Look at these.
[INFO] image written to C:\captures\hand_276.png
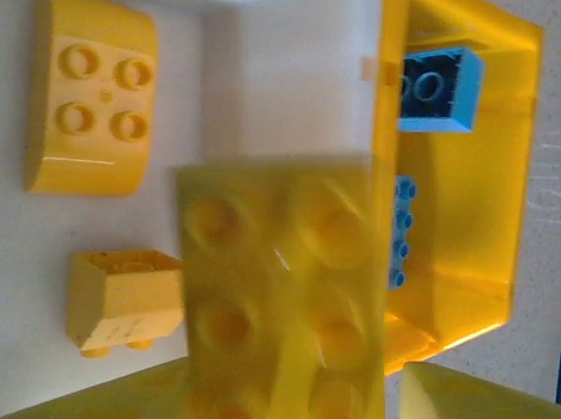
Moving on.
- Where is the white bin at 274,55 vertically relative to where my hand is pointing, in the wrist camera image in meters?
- 0.049 meters up
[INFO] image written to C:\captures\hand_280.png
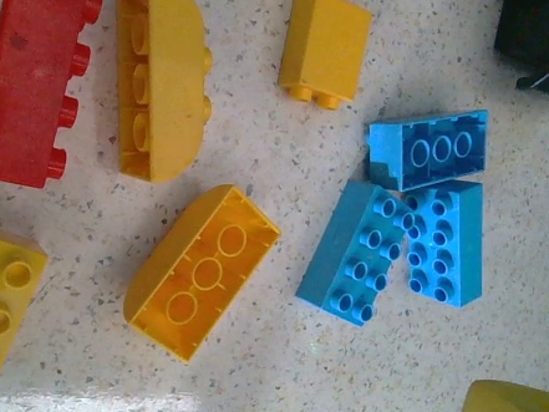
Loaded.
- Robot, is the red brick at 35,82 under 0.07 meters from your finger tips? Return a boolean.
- False
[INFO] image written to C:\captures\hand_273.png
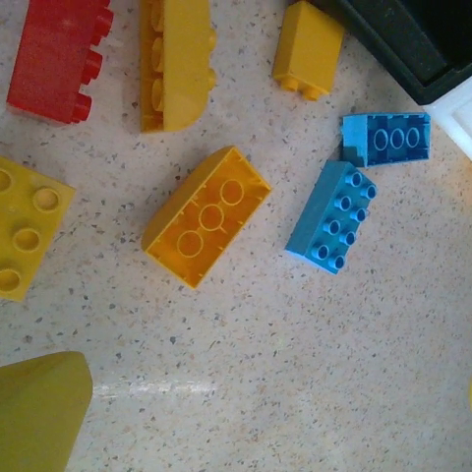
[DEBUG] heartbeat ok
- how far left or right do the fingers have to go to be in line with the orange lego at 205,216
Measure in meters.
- 0.035 meters left
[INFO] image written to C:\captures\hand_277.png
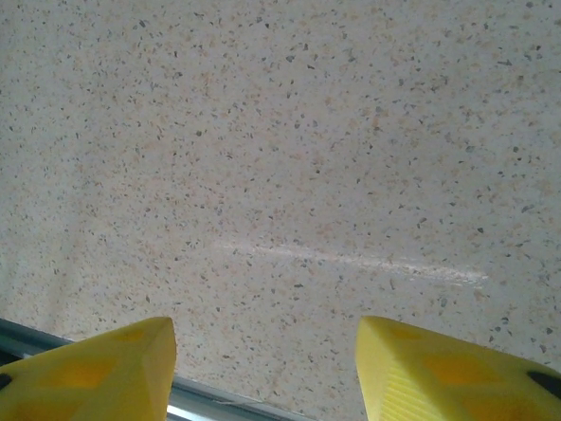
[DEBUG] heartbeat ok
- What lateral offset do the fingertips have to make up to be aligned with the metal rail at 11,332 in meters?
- 0.259 meters left
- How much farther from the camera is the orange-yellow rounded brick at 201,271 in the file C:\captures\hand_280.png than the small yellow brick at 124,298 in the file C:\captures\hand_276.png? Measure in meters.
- 0.050 meters
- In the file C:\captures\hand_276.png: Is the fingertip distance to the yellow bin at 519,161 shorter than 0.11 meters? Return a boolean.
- False
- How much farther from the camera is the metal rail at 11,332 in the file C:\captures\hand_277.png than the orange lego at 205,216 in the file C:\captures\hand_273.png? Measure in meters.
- 0.198 meters
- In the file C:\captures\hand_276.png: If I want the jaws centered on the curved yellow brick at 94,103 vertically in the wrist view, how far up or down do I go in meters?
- 0.039 meters up
